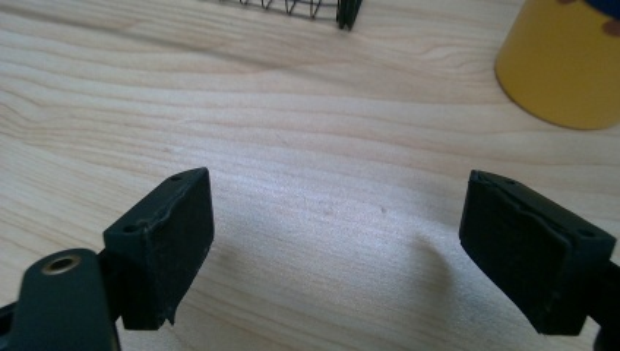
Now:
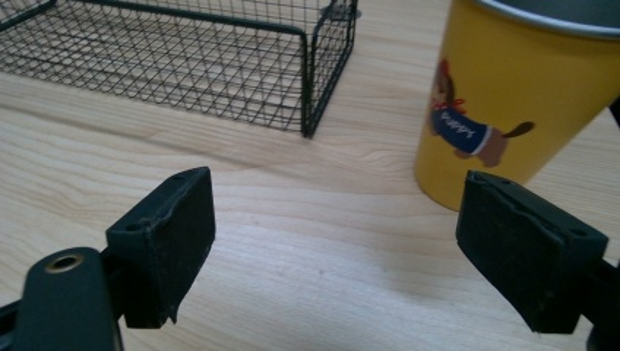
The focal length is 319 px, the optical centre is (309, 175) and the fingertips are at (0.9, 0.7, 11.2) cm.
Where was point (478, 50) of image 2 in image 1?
out of view
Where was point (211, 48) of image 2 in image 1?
out of view
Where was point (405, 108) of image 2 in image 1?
out of view
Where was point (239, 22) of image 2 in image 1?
out of view
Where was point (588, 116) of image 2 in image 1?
out of view
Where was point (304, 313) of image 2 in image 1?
[366, 267]
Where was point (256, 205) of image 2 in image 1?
[283, 118]
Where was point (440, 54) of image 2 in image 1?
out of view
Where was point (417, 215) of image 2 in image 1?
[506, 132]
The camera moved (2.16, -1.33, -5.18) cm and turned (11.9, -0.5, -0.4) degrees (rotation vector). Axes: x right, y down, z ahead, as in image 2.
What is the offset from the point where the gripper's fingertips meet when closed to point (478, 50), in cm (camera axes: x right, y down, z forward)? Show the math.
In image 1: out of view, so can't triangulate
Depth ≈ 12.2 cm
Right of the camera = (x - centre x) · depth / focal length = (478 - 309) · 12.2 / 319 = 6.5 cm
Down from the camera = (y - centre y) · depth / focal length = (50 - 175) · 12.2 / 319 = -4.8 cm
Offset = (right, down, depth) - fingertips = (6.5, -4.8, 12.2) - (0.9, 0.7, 11.2) = (5.6, -5.5, 1.0) cm
Is that point where the fingertips would close? no
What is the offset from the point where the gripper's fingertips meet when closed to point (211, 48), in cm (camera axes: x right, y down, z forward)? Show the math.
In image 1: out of view, so can't triangulate
Depth ≈ 30.9 cm
Right of the camera = (x - centre x) · depth / focal length = (211 - 309) · 30.9 / 319 = -9.5 cm
Down from the camera = (y - centre y) · depth / focal length = (48 - 175) · 30.9 / 319 = -12.3 cm
Offset = (right, down, depth) - fingertips = (-9.5, -12.3, 30.9) - (0.9, 0.7, 11.2) = (-10.4, -13.0, 19.7) cm
Is that point where the fingertips would close? no
